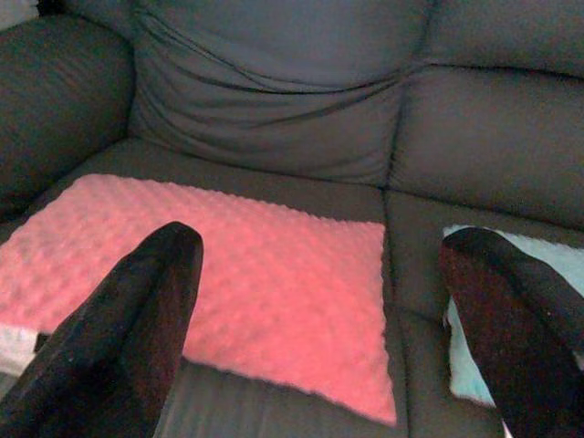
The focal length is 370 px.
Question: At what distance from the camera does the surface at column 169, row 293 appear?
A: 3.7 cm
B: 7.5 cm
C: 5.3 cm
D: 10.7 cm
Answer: B

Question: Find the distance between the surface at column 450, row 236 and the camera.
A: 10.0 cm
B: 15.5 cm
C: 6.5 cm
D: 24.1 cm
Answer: A

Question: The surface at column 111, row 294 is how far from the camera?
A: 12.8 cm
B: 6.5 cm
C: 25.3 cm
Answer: B

